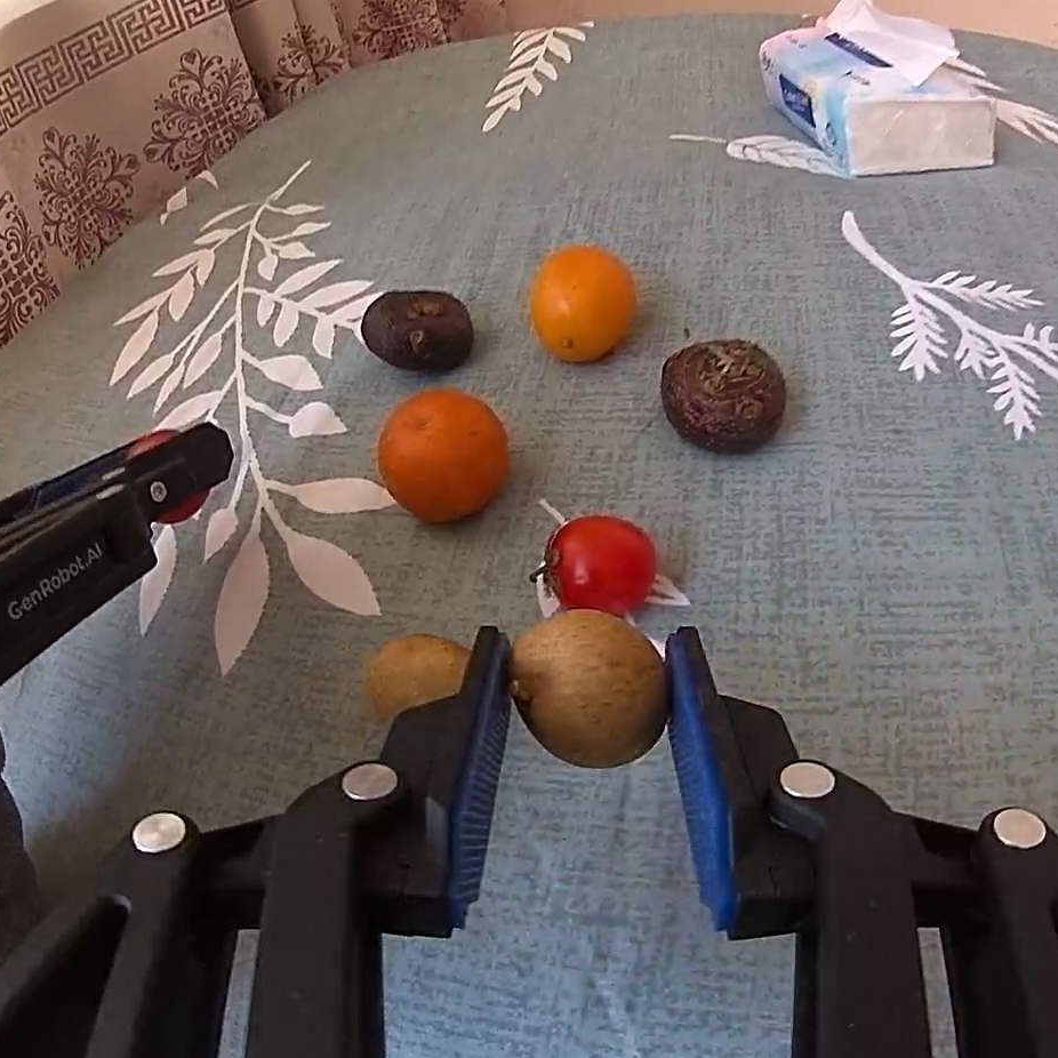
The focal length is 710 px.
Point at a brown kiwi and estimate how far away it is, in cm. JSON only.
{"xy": [586, 672], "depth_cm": 10.7}
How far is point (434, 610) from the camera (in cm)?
19.1
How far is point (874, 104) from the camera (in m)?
0.28
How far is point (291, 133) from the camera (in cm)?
48.7
